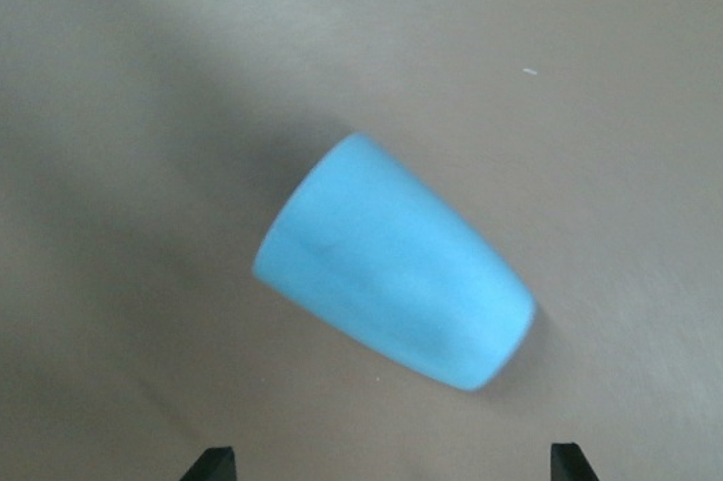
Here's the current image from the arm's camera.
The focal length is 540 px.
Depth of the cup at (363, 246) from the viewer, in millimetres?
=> 199 mm.
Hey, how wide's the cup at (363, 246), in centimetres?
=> 6.9 cm.
